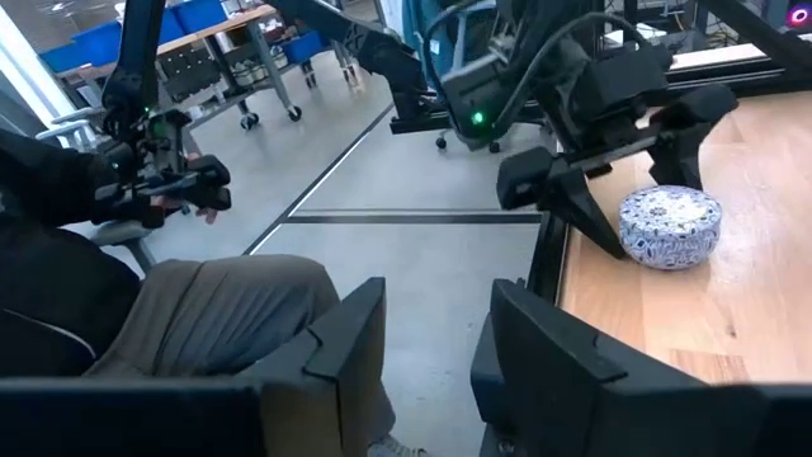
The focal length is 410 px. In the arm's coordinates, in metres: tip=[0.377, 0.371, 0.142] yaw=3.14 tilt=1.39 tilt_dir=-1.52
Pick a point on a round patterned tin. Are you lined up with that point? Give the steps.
Round patterned tin: at (669, 213)
Where the gripper would land if it went straight down: below the picture
Error right in the picture ≈ 0.143 m
Error up in the picture ≈ 0.159 m
Picture right, in the arm's axes = (cos(yaw), sin(yaw)) = (cos(3.14), sin(3.14)) = (-1.000, 0.002)
Picture up, in the arm's axes = (-sin(yaw), cos(yaw)) = (-0.002, -1.000)
Move = error right × picture right + error up × picture up = 0.143 × (-1.000, 0.002) + 0.159 × (-0.002, -1.000) = (-0.143, -0.159) m
Goal = tip + move = (0.377, 0.371) + (-0.143, -0.159) = (0.234, 0.212) m
Distance to move = √((-0.143)² + (-0.159)²) = 0.214 m
Lined up (within 0.02 m)? 0.214 ≥ 0.02, so no
